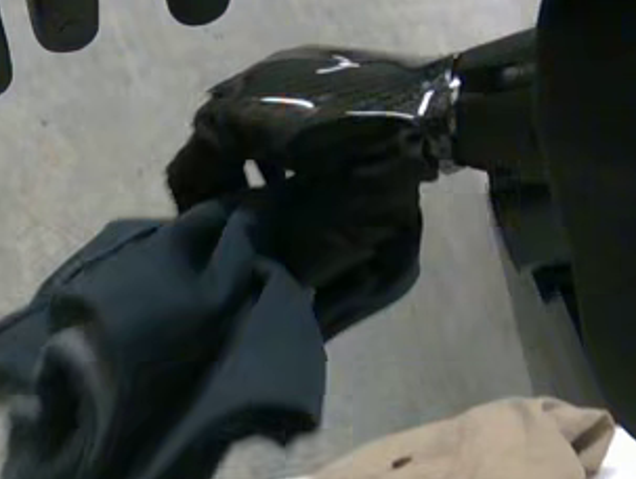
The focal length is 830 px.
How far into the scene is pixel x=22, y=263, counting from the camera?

77.3 cm.

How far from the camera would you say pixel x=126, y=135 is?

94.6 cm.

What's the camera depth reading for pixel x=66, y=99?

88.6 cm.

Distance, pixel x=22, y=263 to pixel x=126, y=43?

34.2 cm.

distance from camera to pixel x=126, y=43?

99.4 cm.

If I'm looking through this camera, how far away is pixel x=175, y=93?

104.0 cm.

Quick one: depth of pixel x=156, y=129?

99.0 cm.

